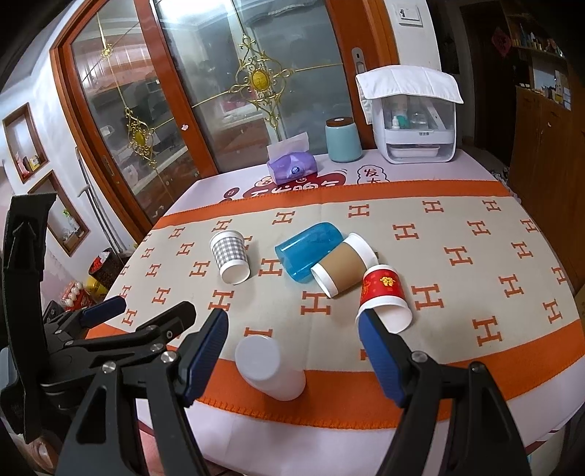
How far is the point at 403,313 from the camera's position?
23.9 centimetres

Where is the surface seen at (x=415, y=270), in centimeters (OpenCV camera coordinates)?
(19.8, 3.0, 32.2)

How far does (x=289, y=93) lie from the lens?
0.646 meters

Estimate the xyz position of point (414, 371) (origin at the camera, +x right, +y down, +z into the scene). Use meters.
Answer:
(0.049, 0.048, 0.071)

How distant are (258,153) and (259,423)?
87.2 centimetres

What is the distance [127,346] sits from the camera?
3.56 inches

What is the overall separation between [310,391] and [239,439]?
11.5cm

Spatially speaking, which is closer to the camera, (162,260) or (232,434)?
(232,434)

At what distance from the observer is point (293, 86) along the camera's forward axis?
622 millimetres

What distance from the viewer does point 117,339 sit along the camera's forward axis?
9.0 centimetres

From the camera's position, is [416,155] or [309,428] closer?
[309,428]

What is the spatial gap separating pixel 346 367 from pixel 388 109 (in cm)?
60.9

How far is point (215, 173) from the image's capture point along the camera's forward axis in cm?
89.3

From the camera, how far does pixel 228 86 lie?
629 millimetres

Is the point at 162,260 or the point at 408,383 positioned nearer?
the point at 408,383

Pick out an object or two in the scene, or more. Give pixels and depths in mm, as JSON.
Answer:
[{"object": "cloth", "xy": [413, 83], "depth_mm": 394}, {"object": "purple tissue pack", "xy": [291, 167], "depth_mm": 618}, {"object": "teal jar", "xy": [344, 141], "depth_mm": 609}, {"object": "blue plastic cup", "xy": [309, 251], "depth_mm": 346}, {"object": "brown-sleeved cup", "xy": [344, 264], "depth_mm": 305}, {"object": "grey checked paper cup", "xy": [230, 256], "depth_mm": 375}]

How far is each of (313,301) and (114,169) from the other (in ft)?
4.466

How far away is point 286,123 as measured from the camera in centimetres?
73.2
